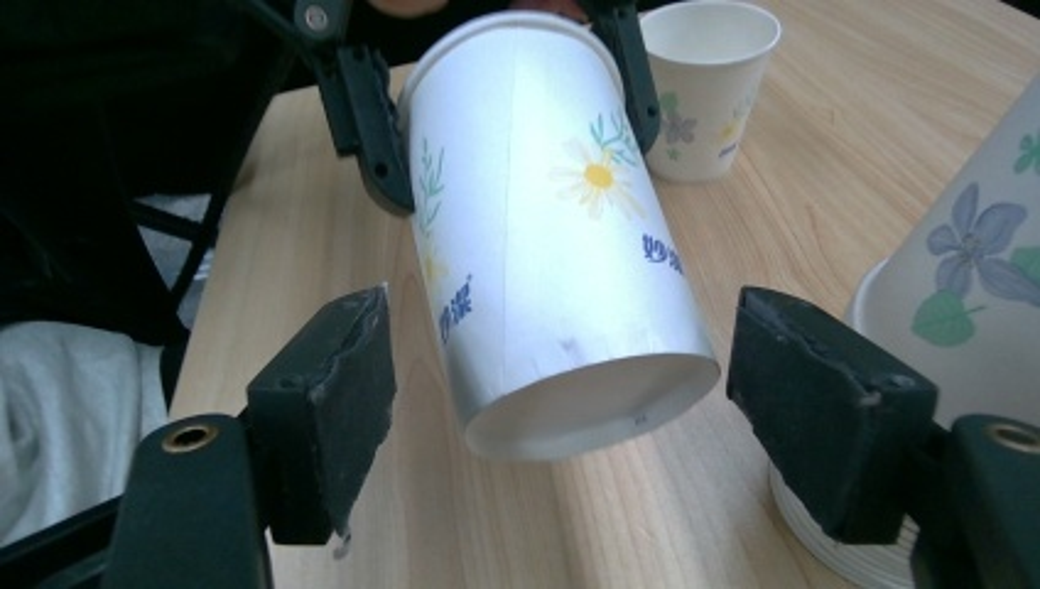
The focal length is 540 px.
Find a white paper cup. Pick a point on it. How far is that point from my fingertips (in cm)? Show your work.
Where the fingertips would meet: pixel (561, 325), depth ~ 11.2 cm
White paper cup: pixel (575, 349), depth ~ 9.2 cm
Ahead = object depth - fingertip depth = 9.2 - 11.2 = -2.0 cm
Right of the fingertips ~ 0.1 cm
Down from the fingertips ~ 0.3 cm
Straight-line distance = sqrt(ahead**2 + right**2 + down**2) = sqrt((-2.0)**2 + 0.1**2 + 0.3**2) = 2.0 cm
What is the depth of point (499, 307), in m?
0.10
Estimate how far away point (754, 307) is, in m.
0.09
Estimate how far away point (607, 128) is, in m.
0.12
